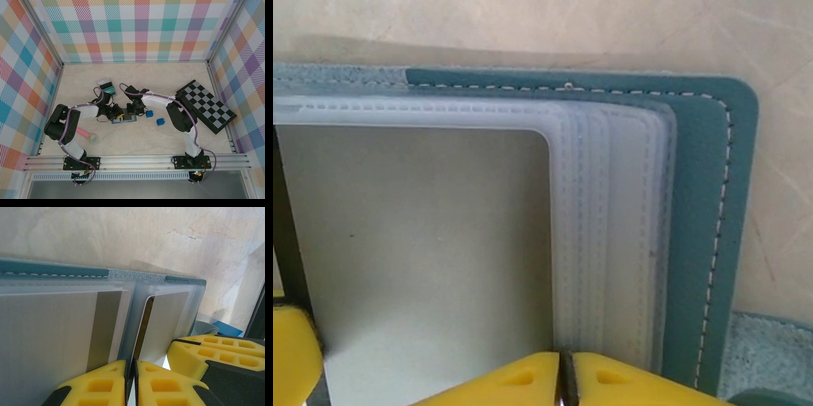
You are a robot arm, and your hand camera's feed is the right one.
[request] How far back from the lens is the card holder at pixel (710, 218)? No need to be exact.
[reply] 0.08 metres
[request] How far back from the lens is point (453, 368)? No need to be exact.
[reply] 0.10 metres
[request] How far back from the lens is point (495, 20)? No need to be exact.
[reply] 0.08 metres
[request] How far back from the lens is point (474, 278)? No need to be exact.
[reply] 0.09 metres
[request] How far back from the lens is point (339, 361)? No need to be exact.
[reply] 0.11 metres
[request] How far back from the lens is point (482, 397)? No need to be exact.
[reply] 0.07 metres
